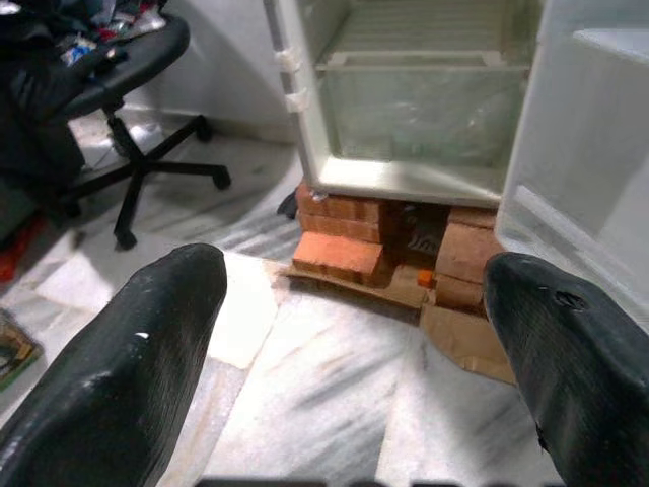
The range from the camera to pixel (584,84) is 44.5 centimetres.
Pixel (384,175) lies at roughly 89.5 centimetres from the camera.
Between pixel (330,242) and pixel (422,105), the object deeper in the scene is pixel (330,242).
